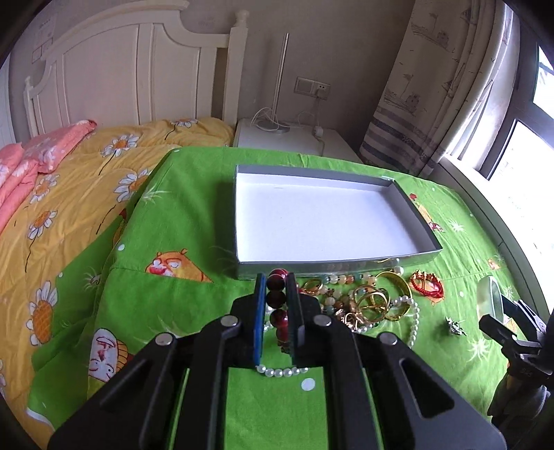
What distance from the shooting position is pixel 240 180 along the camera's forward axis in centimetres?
31.1

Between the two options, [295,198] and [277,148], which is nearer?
[295,198]

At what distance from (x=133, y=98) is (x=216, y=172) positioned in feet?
3.027

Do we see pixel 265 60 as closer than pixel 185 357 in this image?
No

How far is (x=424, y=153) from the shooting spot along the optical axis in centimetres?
60.2

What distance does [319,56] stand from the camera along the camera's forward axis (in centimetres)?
75.0

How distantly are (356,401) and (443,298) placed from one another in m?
0.294

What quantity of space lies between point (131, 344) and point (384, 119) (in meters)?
1.015

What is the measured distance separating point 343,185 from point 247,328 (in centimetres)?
32.5

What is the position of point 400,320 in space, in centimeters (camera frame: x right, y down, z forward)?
(14.3, 10.5, 19.8)

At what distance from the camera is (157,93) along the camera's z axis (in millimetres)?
758

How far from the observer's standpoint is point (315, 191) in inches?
13.15

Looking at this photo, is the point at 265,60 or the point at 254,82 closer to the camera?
the point at 265,60

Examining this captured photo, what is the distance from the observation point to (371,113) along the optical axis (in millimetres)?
974

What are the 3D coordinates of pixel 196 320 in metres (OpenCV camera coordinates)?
(-0.073, 0.084, 0.173)

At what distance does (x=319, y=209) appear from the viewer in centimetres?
30.4

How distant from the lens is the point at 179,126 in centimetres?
78.0
